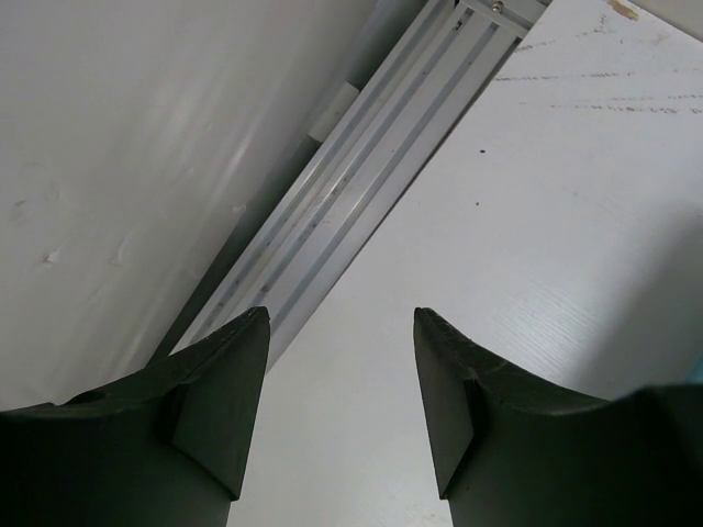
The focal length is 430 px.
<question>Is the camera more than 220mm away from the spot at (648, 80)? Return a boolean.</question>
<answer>true</answer>
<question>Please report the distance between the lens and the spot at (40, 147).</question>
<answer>~220mm</answer>
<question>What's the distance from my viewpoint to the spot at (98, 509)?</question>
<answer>~59mm</answer>
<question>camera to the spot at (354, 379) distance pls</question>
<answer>~403mm</answer>
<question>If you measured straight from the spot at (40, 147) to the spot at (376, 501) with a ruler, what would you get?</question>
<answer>~372mm</answer>
